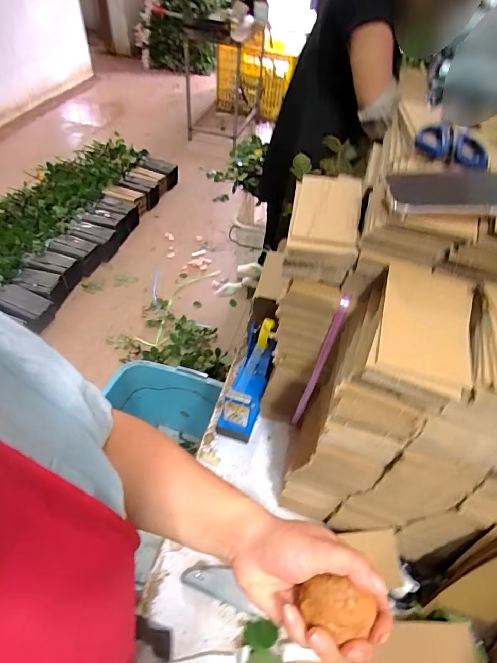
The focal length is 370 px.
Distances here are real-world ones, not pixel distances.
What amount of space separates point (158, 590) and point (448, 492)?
15.32 inches

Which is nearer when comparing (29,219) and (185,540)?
(185,540)

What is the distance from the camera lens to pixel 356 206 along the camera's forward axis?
511 mm

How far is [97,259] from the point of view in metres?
2.29

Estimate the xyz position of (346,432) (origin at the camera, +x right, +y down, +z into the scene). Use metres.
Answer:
(0.103, 0.110, 0.376)

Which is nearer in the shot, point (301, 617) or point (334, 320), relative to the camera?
point (301, 617)

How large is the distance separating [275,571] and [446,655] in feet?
1.11

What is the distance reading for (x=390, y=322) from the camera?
0.35 metres

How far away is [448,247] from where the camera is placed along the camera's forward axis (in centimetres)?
38.4

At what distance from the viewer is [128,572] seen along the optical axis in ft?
0.73

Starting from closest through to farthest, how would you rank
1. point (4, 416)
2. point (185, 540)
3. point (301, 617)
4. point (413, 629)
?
1. point (4, 416)
2. point (301, 617)
3. point (185, 540)
4. point (413, 629)

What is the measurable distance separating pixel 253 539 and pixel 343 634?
0.09 m

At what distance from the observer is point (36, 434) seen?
0.20 metres

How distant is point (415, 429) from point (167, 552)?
0.39 metres

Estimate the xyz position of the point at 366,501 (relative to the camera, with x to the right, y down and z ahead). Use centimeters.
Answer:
(15.1, 21.9, 44.5)

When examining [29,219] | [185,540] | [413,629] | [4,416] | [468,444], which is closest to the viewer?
[4,416]

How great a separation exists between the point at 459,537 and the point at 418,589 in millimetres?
111

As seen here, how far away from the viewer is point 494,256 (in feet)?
1.23

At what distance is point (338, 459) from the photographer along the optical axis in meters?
0.41

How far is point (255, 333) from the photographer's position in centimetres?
65.0

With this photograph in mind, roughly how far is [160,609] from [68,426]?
0.38m

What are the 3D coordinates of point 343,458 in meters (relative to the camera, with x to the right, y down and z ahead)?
(0.108, 0.148, 0.404)

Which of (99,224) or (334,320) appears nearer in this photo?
(334,320)
